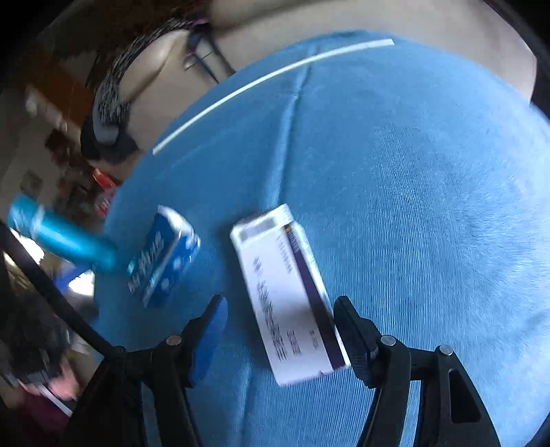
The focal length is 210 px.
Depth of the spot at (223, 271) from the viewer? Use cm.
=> 17
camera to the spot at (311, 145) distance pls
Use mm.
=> 186
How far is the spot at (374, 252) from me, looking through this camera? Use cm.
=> 13
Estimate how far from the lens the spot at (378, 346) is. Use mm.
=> 72
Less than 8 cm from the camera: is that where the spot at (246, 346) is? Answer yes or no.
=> No.
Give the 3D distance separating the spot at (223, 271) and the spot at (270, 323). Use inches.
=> 3
